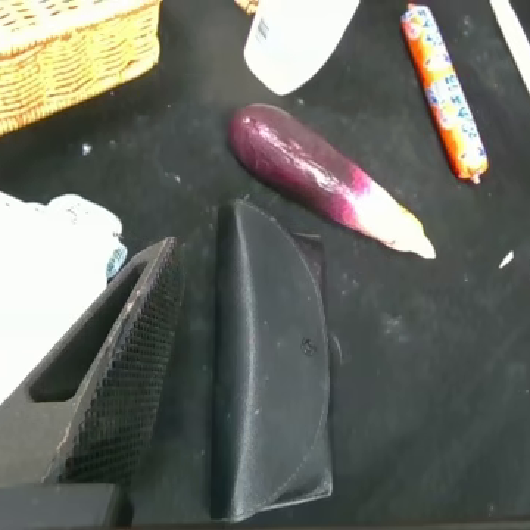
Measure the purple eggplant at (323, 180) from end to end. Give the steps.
Actual size ≈ 17.4 cm
Opposite edges: (233, 118), (432, 257)
Apparent size = √((432 - 233)² + (257 - 118)²) = 243 px
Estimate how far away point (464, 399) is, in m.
0.331
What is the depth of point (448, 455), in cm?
31.2
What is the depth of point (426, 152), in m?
0.396
